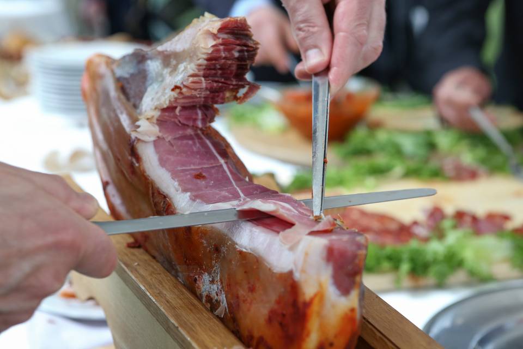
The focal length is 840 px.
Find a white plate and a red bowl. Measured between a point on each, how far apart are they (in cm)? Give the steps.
White plate: at (75, 53), depth ≈ 154.4 cm
Red bowl: at (338, 109), depth ≈ 147.4 cm
Offset across the image ≈ 48.9 cm
Depth offset = 154.4 − 147.4 = 7.0 cm
Total distance = √(offset across the image² + depth offset²) = √(48.9² + 7.0²) = 49.4 cm
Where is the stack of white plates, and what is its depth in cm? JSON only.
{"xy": [66, 72], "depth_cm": 148.0}
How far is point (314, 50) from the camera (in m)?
0.914
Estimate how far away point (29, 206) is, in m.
0.753
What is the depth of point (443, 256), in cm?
107.2
